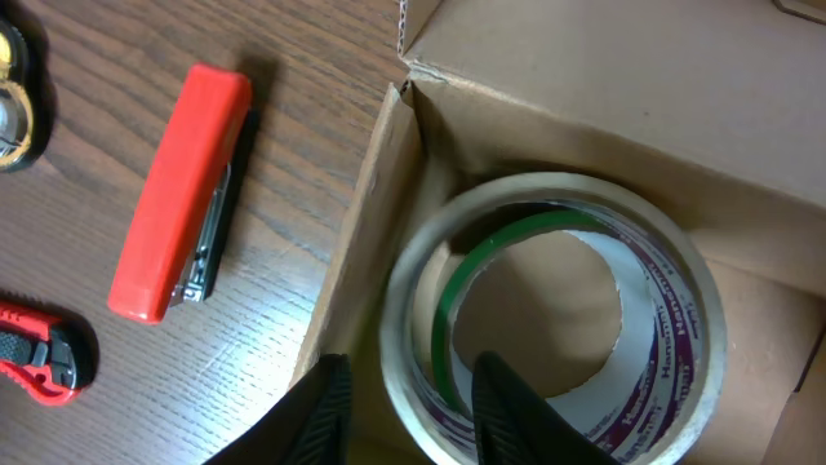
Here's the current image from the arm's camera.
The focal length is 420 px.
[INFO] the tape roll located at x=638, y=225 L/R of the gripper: right
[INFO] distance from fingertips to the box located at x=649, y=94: 9cm
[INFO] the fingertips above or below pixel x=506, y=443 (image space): above
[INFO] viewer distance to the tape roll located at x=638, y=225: 12cm
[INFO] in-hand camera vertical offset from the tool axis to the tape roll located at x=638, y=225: 2cm up
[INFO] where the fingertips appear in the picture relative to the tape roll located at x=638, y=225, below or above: below
